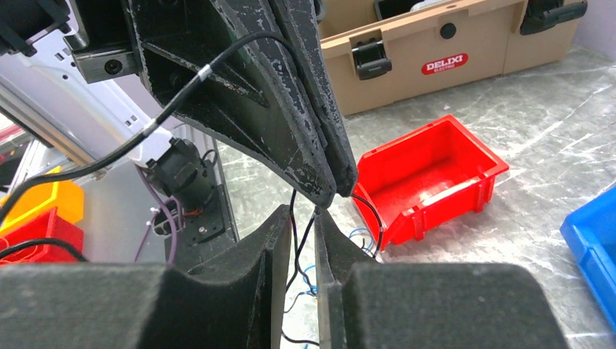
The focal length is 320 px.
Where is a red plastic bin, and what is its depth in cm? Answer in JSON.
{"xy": [428, 172], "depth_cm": 49.3}
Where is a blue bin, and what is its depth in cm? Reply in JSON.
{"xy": [589, 225], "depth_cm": 32.8}
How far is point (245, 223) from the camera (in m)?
0.542
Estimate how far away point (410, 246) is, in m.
0.428
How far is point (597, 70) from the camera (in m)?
0.523
